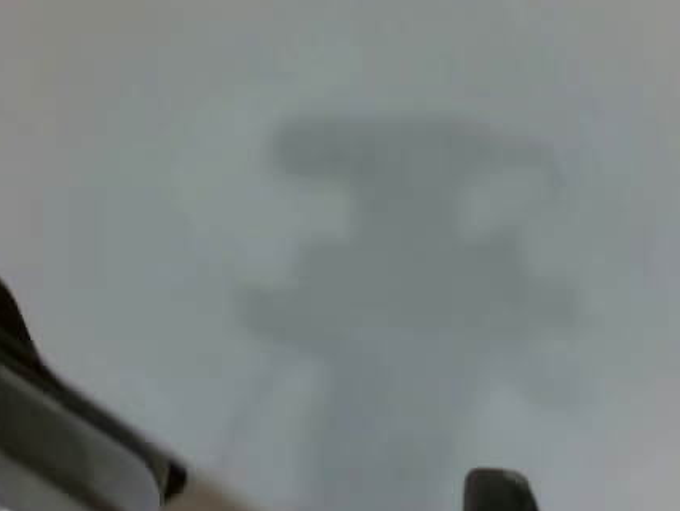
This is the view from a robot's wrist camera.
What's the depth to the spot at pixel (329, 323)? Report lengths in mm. 479 millimeters
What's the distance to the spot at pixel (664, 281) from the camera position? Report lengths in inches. 19.1 inches
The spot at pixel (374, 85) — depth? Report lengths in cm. 46.5 centimeters
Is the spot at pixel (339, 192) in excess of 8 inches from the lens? yes
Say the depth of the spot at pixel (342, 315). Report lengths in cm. 47.9 centimeters
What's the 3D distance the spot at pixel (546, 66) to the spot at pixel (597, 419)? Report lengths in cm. 17.9 centimeters
